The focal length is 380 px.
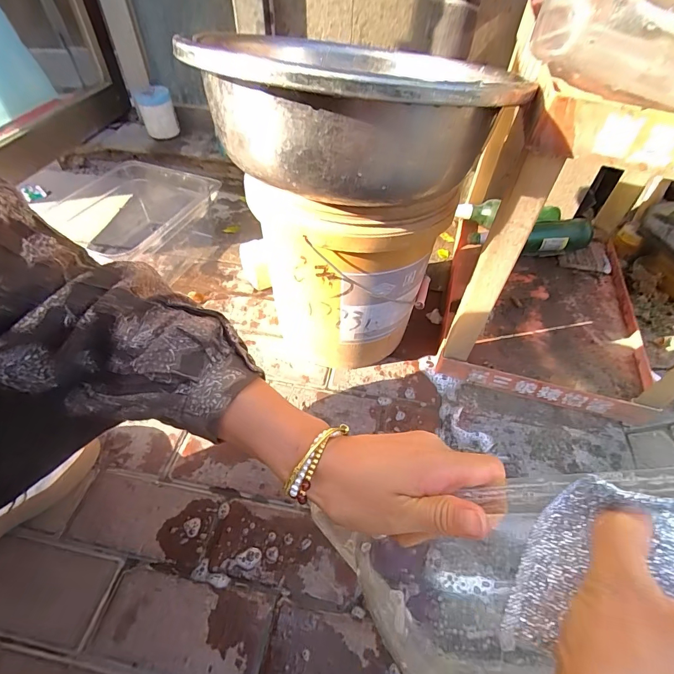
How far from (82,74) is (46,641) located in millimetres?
1654

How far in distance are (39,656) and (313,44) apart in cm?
87.9

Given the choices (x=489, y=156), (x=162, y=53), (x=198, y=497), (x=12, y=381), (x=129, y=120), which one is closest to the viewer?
(x=12, y=381)

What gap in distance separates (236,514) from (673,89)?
32.82 inches

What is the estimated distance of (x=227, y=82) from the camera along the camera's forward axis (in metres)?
0.34

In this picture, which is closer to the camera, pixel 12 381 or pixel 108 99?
pixel 12 381

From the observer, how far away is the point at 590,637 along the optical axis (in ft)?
0.47

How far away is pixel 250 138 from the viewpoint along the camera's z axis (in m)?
0.37

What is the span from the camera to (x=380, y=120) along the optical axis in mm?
315

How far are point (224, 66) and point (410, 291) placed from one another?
0.37m

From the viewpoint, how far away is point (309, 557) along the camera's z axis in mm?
488

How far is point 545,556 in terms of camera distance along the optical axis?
7.93 inches

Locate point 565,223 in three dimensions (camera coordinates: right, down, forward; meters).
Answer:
(0.530, -0.262, 0.869)

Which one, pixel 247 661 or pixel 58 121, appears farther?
pixel 58 121

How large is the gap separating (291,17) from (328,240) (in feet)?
2.01

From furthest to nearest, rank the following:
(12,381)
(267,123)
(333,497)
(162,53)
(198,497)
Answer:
(162,53), (198,497), (267,123), (12,381), (333,497)

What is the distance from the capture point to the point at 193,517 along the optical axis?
51.4cm

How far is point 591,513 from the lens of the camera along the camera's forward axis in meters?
0.20

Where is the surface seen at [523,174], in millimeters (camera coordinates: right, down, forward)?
(202, -176, 405)

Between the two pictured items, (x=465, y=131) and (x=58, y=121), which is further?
(x=58, y=121)

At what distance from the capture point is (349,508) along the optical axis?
0.22 m

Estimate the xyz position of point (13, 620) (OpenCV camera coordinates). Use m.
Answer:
(-0.380, 0.333, 0.440)

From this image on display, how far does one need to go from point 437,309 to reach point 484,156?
384mm
